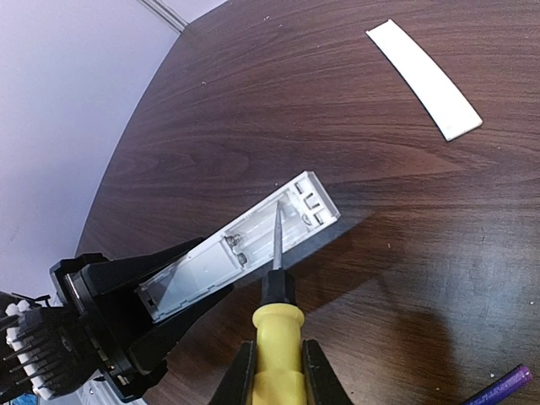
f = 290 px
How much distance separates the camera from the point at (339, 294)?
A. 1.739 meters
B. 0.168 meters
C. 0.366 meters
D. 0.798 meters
B.
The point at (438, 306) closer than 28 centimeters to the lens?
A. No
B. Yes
B.
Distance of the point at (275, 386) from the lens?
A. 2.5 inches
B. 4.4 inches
A.
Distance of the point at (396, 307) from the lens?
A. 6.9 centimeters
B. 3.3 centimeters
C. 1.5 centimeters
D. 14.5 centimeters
D.
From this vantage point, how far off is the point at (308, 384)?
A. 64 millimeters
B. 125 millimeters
A.
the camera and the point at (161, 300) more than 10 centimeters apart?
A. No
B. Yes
B.
